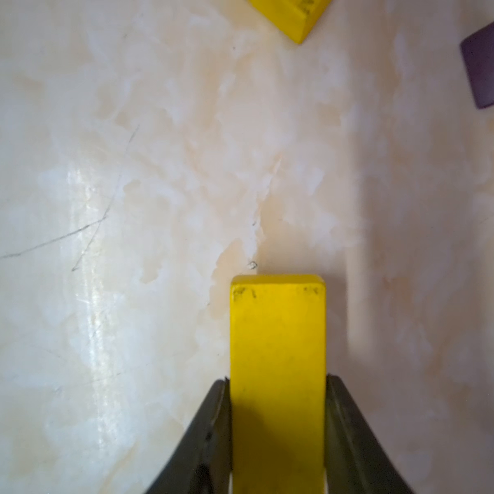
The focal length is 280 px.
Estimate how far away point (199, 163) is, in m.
0.11
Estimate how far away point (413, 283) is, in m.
0.12
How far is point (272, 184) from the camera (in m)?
0.11
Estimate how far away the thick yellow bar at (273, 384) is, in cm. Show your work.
True size ≈ 3.0 cm
Edge pixels: (230, 384), (325, 384)
Apparent size = 325 - 230 = 95 px
Depth = focal length · true size / apparent size = 280 · 3.0 / 95 = 8.8 cm
